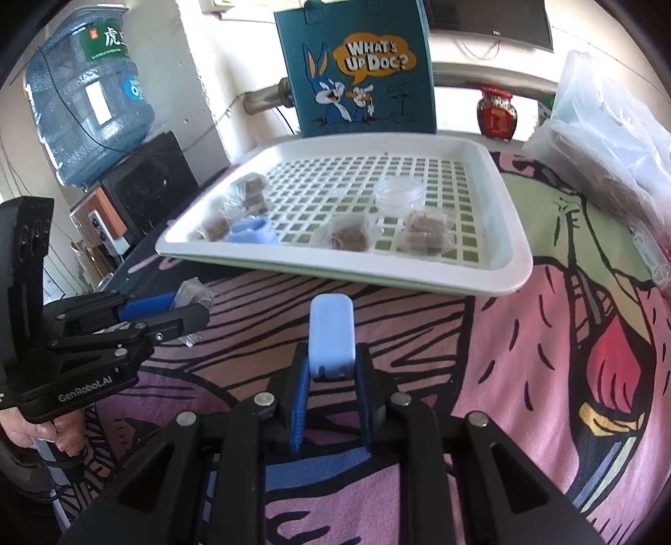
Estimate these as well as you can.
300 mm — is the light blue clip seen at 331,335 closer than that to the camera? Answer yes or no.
Yes.
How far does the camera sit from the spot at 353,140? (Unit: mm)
Around 308 mm.
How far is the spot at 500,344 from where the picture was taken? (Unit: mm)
Around 122 mm.
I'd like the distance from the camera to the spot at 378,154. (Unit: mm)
Around 305 mm.
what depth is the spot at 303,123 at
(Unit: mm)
Around 424 mm.
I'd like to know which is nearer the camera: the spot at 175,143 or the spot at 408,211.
The spot at 408,211.
